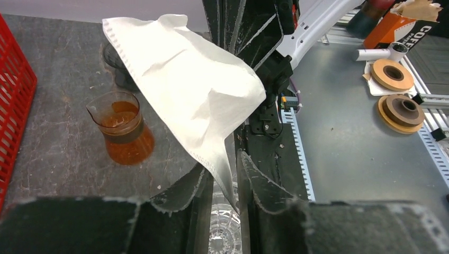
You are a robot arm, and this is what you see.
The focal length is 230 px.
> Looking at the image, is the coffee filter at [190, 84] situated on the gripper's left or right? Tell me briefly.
In this image, the coffee filter at [190, 84] sits on the gripper's left.
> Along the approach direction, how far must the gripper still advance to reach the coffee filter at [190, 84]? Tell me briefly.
To be level with the coffee filter at [190, 84], the gripper must still advance 18 millimeters.
